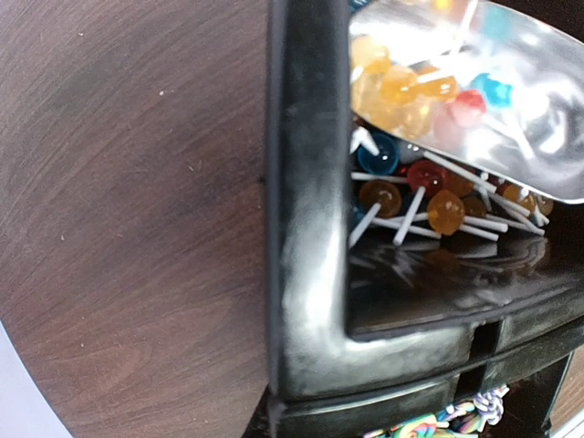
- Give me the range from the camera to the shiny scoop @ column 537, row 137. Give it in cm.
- 9.2 centimeters
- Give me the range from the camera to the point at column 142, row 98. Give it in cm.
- 17.3 centimeters
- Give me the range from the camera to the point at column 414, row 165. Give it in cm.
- 10.5 centimeters
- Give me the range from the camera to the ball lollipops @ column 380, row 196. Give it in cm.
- 10.6 centimeters
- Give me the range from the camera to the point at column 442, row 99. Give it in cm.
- 10.1 centimeters
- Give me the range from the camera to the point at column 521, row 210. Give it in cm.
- 10.6 centimeters
